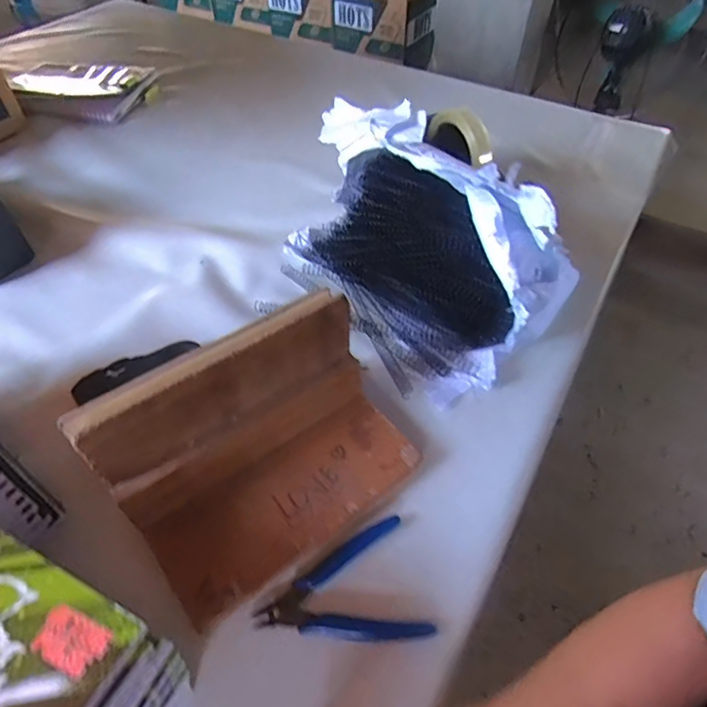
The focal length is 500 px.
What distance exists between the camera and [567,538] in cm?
117.8

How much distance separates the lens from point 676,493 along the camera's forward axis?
1.21m

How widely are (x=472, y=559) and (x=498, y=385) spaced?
0.537 ft

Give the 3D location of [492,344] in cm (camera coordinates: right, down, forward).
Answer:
(13.6, -0.9, 49.2)

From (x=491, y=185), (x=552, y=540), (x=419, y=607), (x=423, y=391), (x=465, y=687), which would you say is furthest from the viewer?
(x=552, y=540)

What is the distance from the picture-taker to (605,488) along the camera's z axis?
123.6 cm

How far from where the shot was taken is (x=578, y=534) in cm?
118.3

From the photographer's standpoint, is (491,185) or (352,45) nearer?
(491,185)

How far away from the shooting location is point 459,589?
1.224 ft

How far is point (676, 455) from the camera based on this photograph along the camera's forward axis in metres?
1.25

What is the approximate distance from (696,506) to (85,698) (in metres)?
1.36

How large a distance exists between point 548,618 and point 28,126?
133.7 cm

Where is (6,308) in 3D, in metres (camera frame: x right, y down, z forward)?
(-0.376, -0.049, 0.545)

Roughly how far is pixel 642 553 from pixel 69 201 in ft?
4.34

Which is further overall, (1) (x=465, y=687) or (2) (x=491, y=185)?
(1) (x=465, y=687)

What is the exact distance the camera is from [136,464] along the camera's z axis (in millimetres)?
352

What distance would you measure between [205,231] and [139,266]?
0.292 feet

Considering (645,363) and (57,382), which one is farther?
(645,363)

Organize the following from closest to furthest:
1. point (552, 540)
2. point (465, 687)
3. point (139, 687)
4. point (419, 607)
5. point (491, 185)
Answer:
1. point (139, 687)
2. point (419, 607)
3. point (491, 185)
4. point (465, 687)
5. point (552, 540)

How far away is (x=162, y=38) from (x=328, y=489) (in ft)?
3.44

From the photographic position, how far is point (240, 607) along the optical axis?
35.5 cm

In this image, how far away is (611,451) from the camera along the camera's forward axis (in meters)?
1.28

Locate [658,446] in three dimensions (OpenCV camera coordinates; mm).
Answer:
(766, 234, 1263)
